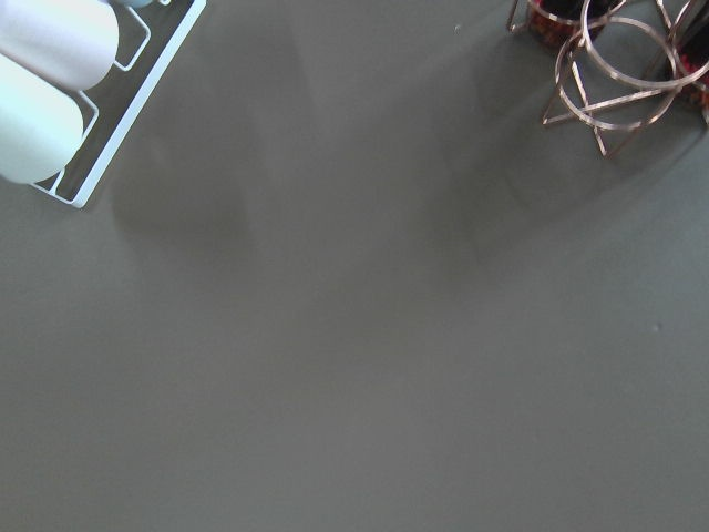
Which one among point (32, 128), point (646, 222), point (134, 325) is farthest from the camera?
point (134, 325)

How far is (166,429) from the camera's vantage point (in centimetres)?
41.3

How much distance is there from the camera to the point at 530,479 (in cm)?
37.6

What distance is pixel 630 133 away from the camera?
1.342 feet

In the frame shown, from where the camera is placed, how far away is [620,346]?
1.258 feet

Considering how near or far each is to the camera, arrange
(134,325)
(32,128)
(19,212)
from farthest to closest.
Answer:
(19,212), (134,325), (32,128)

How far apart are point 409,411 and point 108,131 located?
1.168 ft

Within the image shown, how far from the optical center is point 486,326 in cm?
39.7

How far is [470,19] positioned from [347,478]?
390 mm

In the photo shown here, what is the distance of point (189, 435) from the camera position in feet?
1.345

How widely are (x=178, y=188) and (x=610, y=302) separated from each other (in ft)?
1.191

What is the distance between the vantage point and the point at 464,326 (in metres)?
0.399

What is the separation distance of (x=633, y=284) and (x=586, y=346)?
0.059 meters

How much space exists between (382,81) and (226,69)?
0.463 ft

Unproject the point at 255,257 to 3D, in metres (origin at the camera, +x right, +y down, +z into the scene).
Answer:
(-0.083, -0.009, 0.428)

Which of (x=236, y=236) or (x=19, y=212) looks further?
(x=19, y=212)

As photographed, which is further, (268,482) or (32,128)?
(268,482)

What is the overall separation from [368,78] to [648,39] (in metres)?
0.231

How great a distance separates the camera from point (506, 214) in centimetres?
41.0

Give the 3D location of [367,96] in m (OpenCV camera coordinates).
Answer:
(0.010, -0.147, 0.440)

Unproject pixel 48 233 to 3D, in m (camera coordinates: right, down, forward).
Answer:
(-0.271, -0.032, 0.454)

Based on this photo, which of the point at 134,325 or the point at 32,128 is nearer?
the point at 32,128

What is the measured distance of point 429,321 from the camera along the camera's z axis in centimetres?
40.3
